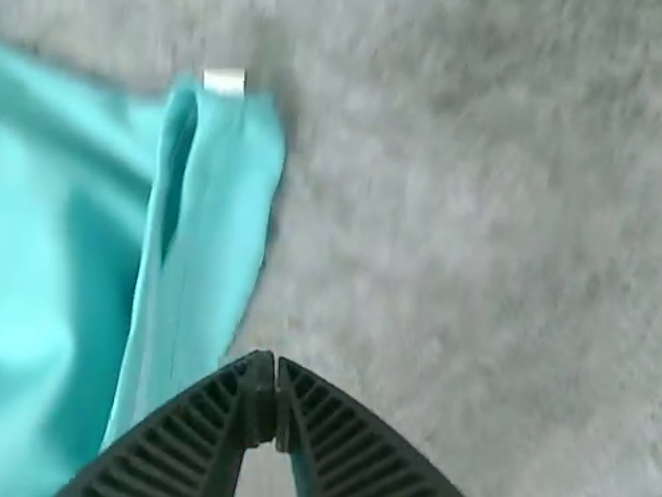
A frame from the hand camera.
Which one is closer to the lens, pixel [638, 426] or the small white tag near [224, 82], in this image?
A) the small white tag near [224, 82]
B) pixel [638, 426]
A
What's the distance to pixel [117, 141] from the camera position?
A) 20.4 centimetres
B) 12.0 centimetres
A
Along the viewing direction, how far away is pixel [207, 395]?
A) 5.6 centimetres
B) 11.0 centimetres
B
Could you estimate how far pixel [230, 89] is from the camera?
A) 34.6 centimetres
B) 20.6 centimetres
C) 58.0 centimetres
B
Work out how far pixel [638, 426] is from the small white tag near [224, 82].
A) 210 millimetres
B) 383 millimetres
A
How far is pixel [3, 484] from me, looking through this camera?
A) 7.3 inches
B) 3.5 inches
A
